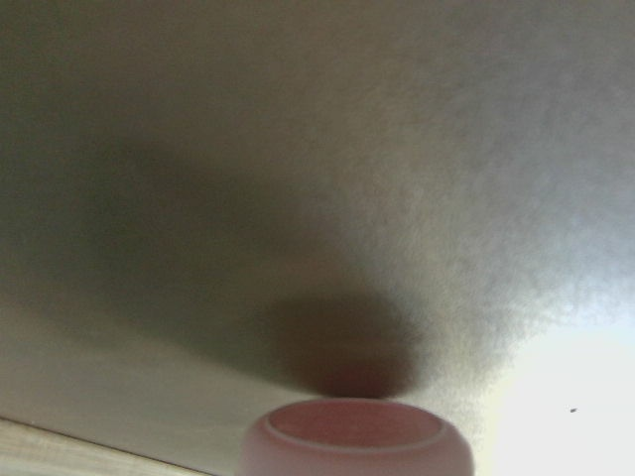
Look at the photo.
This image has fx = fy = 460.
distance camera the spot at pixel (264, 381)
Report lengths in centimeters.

Maybe 13.2 cm.

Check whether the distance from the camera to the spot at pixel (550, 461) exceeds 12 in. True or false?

False.

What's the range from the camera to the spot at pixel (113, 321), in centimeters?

Roughly 10.1 cm.

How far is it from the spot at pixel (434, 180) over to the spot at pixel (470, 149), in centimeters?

approx 0.6 cm

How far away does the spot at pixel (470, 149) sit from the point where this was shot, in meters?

Maybe 0.051 m.

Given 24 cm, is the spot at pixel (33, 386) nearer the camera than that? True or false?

True.

